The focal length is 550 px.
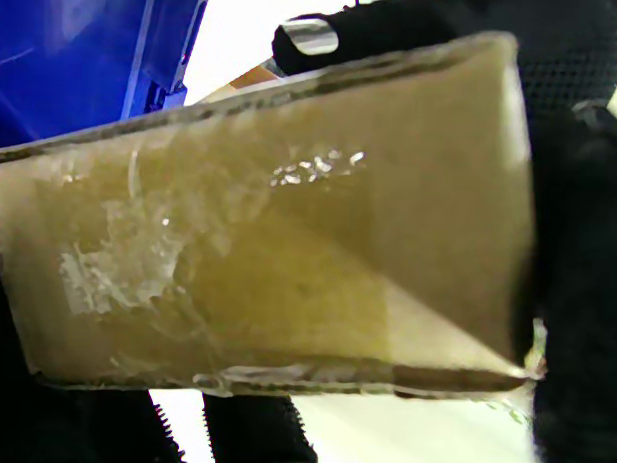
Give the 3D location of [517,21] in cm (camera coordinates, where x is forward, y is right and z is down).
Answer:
(18.7, 6.2, -6.5)

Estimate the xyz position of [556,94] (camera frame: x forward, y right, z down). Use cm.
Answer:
(19.5, 7.6, -4.3)

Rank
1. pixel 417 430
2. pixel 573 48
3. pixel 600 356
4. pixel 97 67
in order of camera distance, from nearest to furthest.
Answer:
pixel 600 356 → pixel 573 48 → pixel 97 67 → pixel 417 430

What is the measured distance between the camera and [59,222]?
0.268 feet

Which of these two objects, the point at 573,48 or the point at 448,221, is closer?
the point at 448,221

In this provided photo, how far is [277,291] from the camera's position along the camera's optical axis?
0.256ft

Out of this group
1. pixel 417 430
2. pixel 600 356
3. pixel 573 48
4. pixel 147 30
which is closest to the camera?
pixel 600 356

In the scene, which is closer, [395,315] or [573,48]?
[395,315]

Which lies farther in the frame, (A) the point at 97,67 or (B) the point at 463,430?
(B) the point at 463,430

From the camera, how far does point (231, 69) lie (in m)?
0.71

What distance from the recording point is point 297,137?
72mm

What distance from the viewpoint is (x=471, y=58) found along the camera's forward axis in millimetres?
69

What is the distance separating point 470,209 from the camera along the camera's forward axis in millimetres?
72

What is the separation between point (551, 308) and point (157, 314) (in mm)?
52

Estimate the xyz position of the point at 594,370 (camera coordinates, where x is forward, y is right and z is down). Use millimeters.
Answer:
(64, 29, 14)

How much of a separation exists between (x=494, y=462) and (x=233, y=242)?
2.931ft

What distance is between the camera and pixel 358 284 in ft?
0.25

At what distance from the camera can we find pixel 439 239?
0.240 ft

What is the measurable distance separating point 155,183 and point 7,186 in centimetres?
2.8

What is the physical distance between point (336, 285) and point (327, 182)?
1.4 cm

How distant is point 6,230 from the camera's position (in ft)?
0.28

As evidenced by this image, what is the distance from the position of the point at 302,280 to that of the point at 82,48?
25.1cm

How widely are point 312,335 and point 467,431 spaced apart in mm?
894
